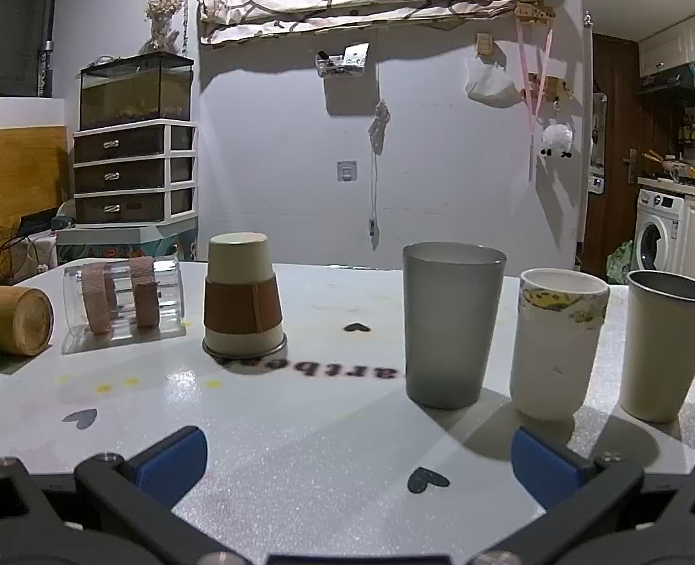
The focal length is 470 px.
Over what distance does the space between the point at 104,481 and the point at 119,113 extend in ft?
4.485

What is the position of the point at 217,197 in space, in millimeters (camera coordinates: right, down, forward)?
(-393, -262, 1380)

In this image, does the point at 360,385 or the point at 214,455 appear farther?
the point at 360,385

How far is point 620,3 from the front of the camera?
2073 millimetres

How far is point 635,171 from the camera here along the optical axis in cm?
288.6

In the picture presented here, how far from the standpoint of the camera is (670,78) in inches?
89.16

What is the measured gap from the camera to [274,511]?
229 mm

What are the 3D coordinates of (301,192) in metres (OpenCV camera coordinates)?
(-0.132, -0.260, 1.332)

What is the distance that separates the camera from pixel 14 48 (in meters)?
1.160

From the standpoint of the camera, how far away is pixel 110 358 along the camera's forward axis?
412 millimetres

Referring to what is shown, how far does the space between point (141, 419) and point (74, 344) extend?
192 millimetres

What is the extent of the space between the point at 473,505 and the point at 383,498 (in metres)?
0.050

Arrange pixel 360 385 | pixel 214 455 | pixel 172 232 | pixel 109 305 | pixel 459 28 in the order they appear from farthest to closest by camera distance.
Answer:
pixel 172 232 > pixel 459 28 > pixel 109 305 > pixel 360 385 > pixel 214 455

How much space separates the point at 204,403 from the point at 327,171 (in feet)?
3.443

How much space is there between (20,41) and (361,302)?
1574 mm

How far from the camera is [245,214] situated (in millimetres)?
1377

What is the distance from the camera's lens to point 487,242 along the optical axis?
1260 mm

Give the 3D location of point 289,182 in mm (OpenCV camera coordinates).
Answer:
(-168, -288, 1333)

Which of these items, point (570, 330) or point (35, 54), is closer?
point (570, 330)

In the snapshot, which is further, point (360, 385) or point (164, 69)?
point (164, 69)

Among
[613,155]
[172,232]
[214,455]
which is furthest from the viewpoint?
[613,155]

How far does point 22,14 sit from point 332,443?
177.4 centimetres

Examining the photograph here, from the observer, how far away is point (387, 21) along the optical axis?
44.30 inches
